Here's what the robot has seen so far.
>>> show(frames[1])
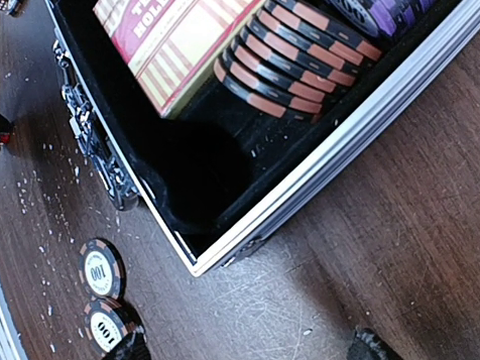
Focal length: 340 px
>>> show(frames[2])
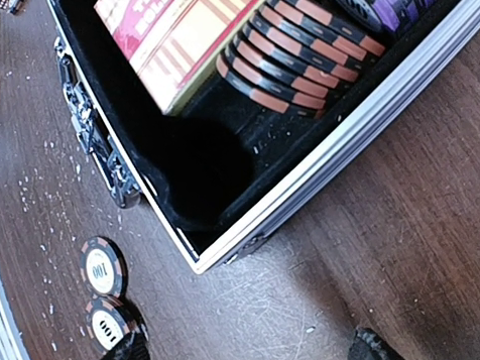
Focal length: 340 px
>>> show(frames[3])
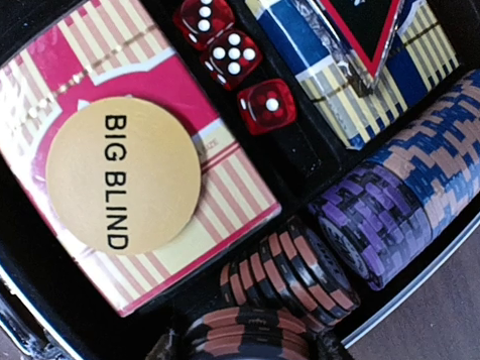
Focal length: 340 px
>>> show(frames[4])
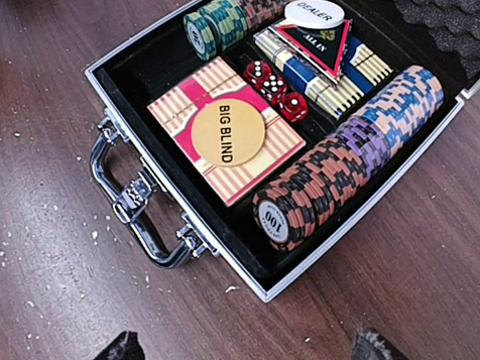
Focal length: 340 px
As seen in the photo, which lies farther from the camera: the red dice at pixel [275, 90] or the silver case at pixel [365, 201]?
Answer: red dice
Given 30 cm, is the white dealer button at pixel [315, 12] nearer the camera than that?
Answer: yes
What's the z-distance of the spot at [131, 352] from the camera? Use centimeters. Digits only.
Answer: 8.5
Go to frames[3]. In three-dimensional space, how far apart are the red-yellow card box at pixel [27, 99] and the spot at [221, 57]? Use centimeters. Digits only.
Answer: 6.3
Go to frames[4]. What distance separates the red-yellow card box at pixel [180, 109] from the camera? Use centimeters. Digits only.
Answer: 22.5
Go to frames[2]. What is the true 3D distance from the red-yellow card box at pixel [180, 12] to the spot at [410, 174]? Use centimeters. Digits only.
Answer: 10.6
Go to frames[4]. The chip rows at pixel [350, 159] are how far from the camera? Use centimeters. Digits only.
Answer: 19.2
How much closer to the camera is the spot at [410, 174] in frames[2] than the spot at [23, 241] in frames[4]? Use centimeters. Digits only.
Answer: 11.8
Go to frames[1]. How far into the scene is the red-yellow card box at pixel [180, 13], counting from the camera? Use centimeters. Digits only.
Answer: 12.4
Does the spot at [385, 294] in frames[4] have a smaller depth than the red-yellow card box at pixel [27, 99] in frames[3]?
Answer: no
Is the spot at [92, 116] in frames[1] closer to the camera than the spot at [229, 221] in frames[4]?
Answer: yes
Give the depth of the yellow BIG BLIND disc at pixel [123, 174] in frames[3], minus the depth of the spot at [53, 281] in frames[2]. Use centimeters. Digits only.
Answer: -11.8
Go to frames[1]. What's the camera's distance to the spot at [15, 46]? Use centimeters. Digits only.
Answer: 26.5
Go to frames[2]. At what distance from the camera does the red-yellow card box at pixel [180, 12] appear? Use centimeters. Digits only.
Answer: 12.4
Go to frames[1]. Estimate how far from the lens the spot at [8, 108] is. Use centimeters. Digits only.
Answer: 26.2
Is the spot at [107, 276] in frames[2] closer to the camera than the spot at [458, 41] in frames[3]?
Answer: no
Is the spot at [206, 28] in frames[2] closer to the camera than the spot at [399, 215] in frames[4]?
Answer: yes
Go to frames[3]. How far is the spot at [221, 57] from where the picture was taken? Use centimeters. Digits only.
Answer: 10.4
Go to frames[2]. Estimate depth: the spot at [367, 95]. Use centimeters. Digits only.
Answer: 9.0
